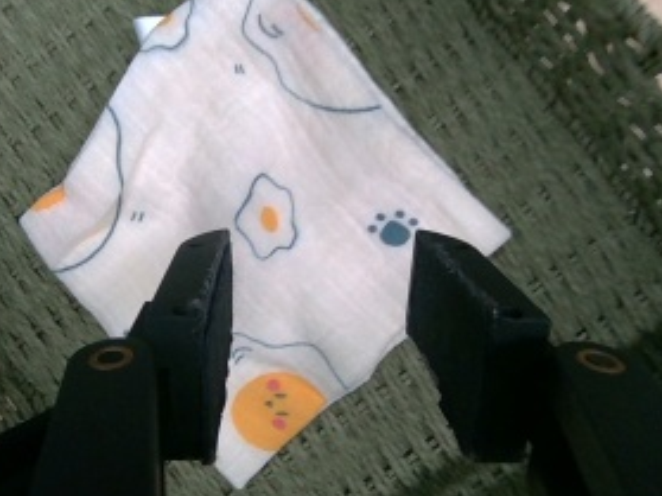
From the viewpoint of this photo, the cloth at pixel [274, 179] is 20.2 centimetres away.
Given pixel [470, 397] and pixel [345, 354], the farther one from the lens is pixel [345, 354].
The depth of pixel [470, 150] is 21.9 centimetres.
